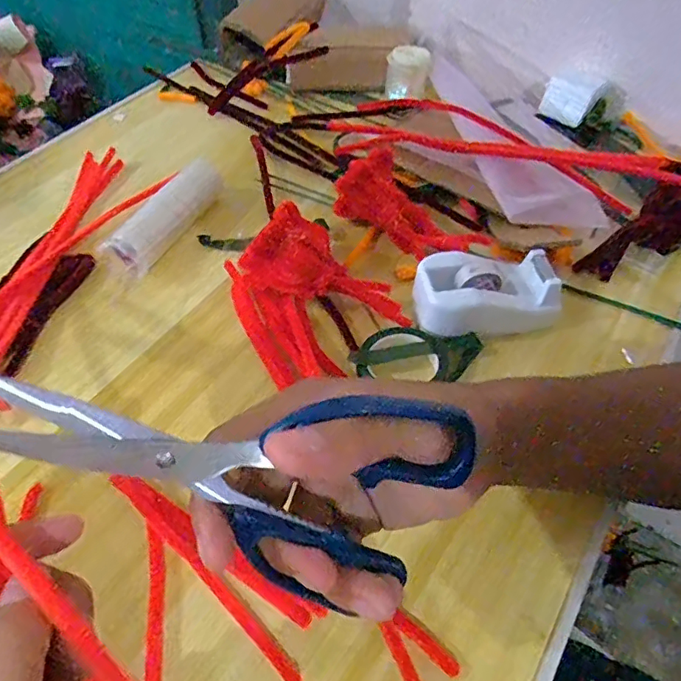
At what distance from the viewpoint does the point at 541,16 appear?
513 millimetres

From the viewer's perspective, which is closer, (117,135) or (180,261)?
(180,261)

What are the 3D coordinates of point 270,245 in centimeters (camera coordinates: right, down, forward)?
(-5.0, -6.7, 38.2)

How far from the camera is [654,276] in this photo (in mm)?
437

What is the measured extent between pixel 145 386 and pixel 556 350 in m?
0.291

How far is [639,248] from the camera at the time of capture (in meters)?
0.438

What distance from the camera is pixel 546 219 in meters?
0.459

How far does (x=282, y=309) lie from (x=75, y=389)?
0.153 m

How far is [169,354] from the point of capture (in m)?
0.384

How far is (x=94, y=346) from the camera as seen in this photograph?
38.8cm

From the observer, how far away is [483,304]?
367 mm

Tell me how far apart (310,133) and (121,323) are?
0.272 meters

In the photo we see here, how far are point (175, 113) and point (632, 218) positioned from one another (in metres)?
0.456

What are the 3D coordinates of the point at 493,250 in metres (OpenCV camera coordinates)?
(0.116, -0.068, 0.407)

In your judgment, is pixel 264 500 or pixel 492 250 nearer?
pixel 264 500

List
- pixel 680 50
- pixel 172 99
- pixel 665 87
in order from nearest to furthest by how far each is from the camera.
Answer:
pixel 680 50
pixel 665 87
pixel 172 99

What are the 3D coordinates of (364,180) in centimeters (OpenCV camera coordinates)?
(1.9, -12.7, 42.6)

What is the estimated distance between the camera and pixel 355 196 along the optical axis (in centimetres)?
43.6

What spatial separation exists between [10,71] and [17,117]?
9.3 centimetres

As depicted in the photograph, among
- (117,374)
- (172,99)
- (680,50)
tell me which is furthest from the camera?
(172,99)

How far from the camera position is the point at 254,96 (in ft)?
1.942

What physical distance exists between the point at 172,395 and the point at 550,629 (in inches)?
10.36

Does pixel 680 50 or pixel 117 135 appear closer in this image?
pixel 680 50
